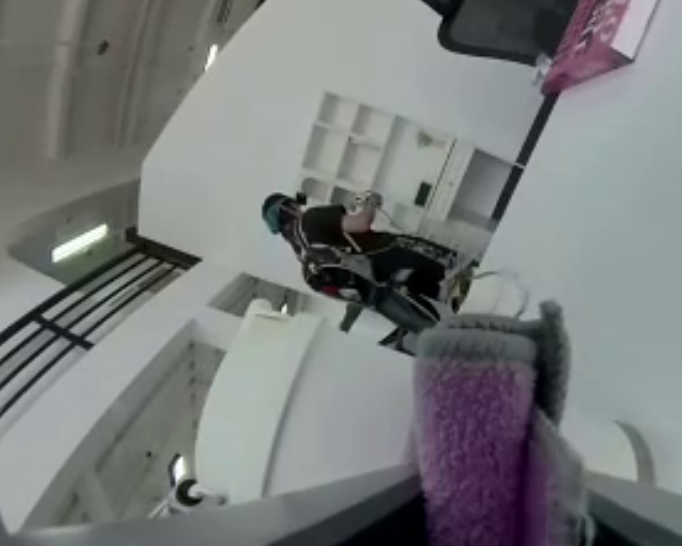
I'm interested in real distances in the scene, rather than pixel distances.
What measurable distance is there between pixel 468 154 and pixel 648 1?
2479 millimetres

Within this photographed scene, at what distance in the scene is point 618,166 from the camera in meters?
0.239

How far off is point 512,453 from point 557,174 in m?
0.405

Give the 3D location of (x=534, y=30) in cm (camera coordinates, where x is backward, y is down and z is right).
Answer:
(-89.5, -73.9, 50.9)

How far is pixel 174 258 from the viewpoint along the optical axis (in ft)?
14.531

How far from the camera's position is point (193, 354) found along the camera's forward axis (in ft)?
14.044

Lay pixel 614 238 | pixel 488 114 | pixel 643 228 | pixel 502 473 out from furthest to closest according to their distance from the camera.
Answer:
pixel 488 114, pixel 614 238, pixel 643 228, pixel 502 473

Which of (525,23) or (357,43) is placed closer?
(525,23)

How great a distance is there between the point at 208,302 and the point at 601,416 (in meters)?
3.803

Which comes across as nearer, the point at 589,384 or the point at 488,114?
the point at 589,384

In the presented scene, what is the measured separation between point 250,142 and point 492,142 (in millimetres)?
2217

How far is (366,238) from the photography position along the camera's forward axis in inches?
84.33

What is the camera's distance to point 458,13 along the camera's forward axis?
3.313 ft

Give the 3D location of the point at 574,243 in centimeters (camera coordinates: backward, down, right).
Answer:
(-28.3, -2.9, 20.1)

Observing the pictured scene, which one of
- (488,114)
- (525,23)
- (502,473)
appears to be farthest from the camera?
(488,114)

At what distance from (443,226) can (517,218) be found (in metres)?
2.521

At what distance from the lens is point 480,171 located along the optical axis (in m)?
3.266

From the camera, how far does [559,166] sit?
374 millimetres

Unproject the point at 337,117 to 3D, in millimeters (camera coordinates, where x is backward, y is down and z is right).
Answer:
(-3261, -1343, -85)

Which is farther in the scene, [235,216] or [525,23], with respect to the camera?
[235,216]

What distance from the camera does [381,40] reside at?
116.91 inches

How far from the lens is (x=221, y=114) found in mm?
3576

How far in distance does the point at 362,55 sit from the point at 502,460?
11.577 feet
